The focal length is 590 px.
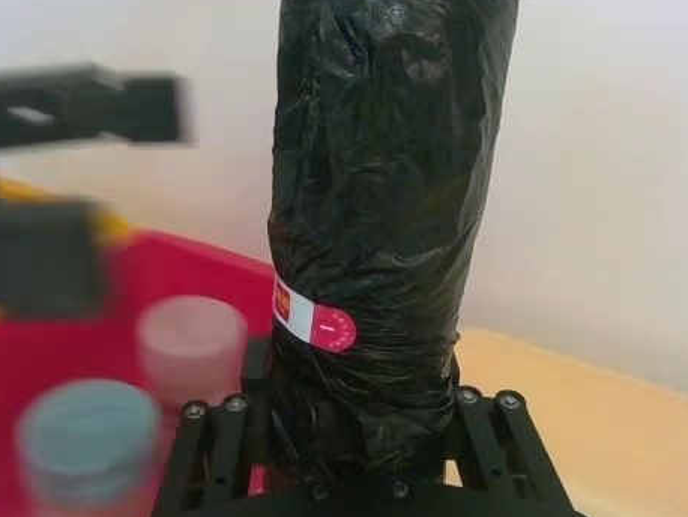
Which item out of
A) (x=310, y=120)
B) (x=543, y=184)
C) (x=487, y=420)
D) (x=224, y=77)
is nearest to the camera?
(x=310, y=120)

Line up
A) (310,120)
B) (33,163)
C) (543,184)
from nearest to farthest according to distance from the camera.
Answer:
(310,120), (543,184), (33,163)

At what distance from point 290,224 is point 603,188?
0.879 feet

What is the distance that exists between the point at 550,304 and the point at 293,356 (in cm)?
28.2

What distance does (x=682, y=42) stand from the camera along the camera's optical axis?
286 mm

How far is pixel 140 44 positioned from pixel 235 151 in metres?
0.108

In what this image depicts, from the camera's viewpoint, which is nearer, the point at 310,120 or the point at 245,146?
the point at 310,120

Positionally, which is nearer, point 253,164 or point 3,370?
point 3,370

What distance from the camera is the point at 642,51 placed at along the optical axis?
0.968 ft

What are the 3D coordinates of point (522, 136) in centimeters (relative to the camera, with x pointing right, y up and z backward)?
(10.3, 7.1, -34.0)

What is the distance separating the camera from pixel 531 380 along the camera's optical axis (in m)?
0.324

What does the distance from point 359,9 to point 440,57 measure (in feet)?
0.050

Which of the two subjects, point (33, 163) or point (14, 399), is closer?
point (14, 399)

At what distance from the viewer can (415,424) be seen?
0.138m

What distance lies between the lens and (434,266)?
0.117 m

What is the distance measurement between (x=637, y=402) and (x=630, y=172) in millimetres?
121

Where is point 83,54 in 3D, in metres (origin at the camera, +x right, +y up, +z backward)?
(-0.207, 0.161, -0.450)

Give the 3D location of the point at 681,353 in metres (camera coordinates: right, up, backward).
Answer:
(0.201, -0.057, -0.360)

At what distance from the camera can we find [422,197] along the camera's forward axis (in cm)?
10.8

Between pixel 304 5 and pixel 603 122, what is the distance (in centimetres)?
26.7

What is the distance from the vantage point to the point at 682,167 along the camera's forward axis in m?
0.310

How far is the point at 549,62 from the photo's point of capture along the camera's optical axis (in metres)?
0.316

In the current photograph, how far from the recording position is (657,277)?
0.341 metres
